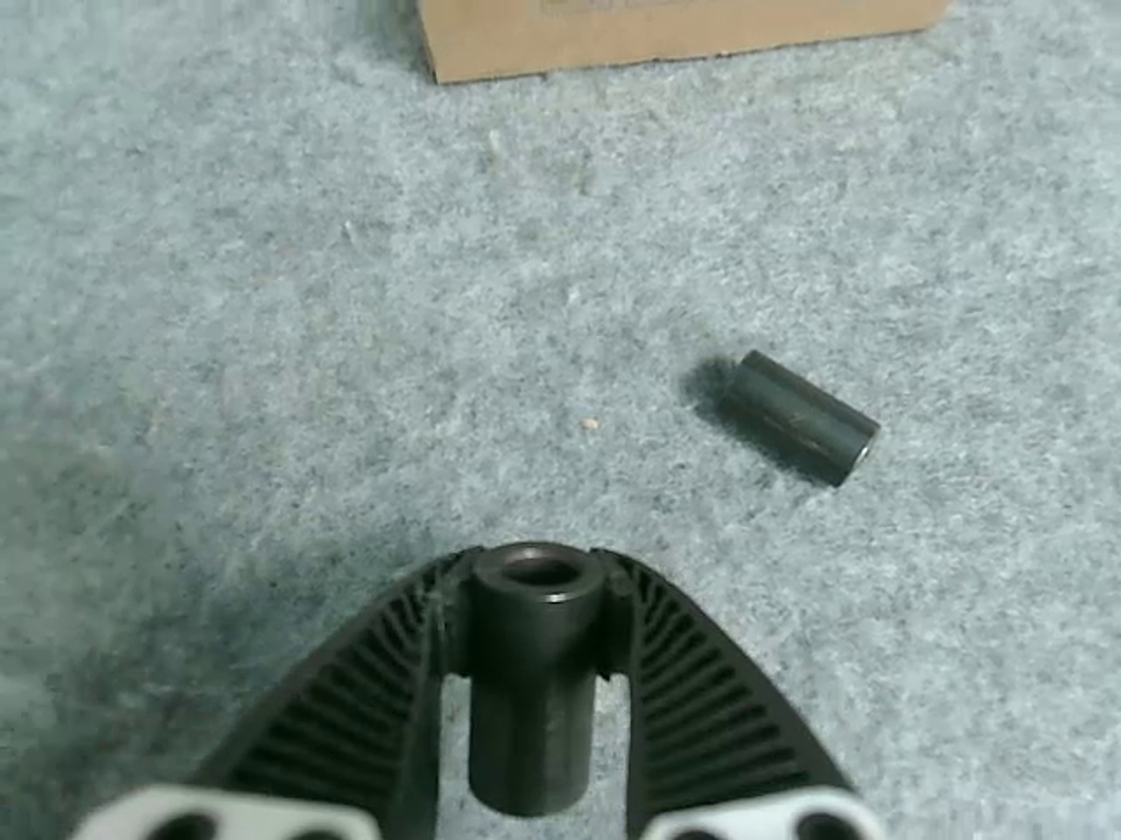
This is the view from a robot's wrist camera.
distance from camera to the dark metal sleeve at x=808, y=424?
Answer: 17.5 cm.
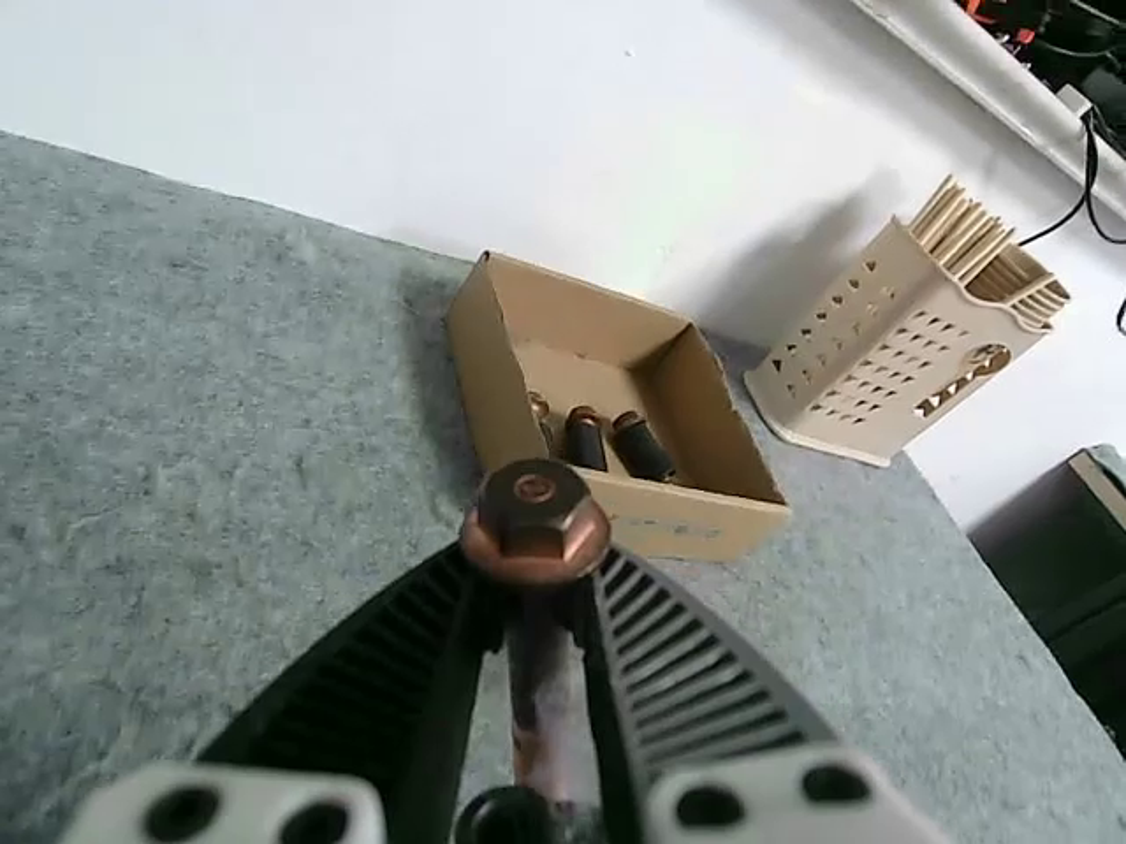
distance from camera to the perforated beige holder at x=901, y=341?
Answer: 51.9 cm.
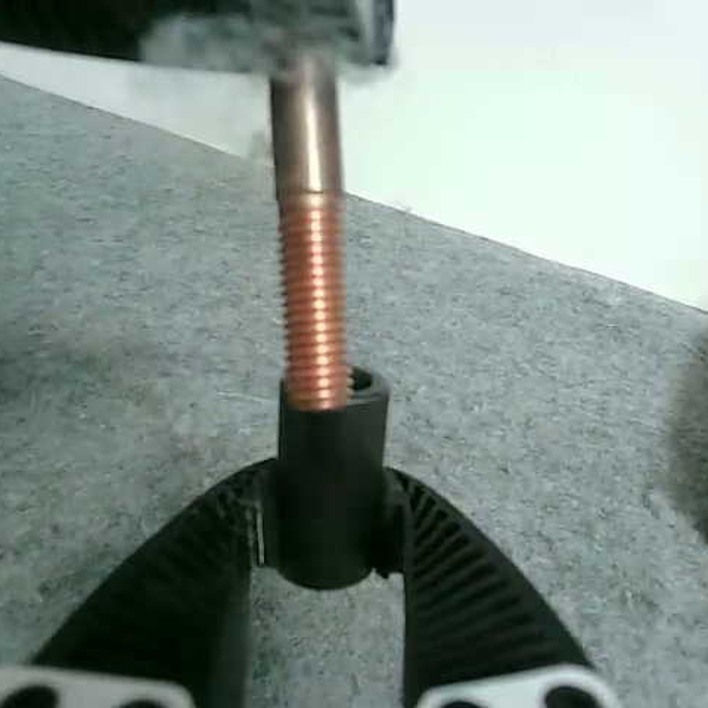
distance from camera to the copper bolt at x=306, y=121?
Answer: 9.3 cm.
